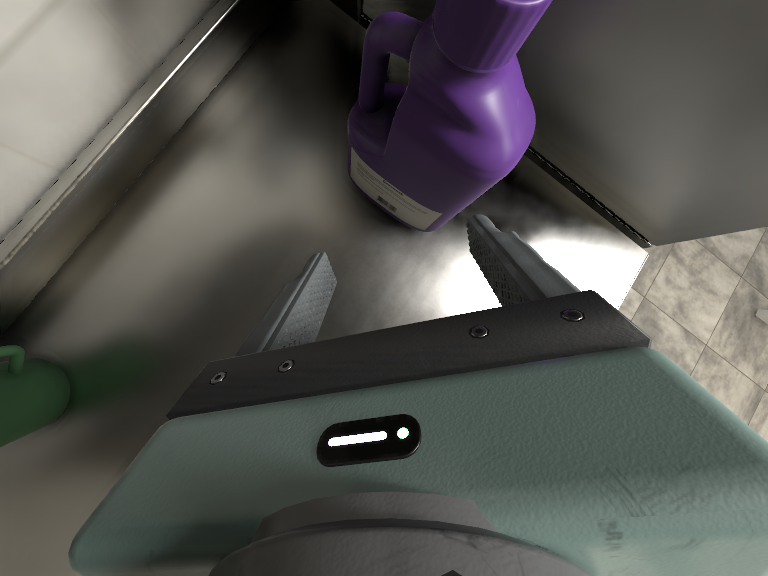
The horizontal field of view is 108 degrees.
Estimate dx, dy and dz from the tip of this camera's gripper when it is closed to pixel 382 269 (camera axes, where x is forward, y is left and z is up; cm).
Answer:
(22.5, 1.1, 0.3)

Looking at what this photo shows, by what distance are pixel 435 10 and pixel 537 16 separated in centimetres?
5.7

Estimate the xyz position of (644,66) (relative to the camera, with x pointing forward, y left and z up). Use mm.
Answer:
(285, -263, 224)

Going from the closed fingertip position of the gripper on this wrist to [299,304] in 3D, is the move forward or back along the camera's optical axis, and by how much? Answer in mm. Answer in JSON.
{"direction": "back", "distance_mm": 51}

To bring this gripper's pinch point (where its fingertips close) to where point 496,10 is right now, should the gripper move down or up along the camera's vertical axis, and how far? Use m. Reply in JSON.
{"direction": "up", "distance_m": 0.111}

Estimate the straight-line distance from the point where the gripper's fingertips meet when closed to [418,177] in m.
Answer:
0.125

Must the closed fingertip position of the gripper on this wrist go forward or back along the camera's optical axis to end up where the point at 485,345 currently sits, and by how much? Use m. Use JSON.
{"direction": "back", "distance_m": 0.121}

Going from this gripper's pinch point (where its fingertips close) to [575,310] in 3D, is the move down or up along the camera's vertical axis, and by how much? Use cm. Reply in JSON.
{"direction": "down", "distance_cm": 2.9}

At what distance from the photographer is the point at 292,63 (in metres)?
0.405

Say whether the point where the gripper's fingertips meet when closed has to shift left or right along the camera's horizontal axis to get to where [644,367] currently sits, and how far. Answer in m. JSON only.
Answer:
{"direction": "right", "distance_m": 0.036}

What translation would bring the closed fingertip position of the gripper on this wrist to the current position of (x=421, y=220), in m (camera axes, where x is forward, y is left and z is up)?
(0.182, -0.040, 0.064)

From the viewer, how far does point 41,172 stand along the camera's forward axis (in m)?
0.293

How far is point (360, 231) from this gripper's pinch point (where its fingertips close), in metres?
0.235

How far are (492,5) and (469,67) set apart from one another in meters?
0.035

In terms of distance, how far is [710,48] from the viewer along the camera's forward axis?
0.819 feet

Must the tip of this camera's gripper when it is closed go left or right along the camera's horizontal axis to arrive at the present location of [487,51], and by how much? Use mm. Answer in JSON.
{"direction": "right", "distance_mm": 49}

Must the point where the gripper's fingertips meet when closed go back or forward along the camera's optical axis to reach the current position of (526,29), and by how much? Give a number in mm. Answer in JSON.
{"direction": "back", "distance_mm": 34}

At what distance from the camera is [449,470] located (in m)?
0.042

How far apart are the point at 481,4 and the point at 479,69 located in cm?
3.6

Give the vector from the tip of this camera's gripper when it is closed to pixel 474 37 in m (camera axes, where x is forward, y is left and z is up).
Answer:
(-0.032, -0.040, 0.112)
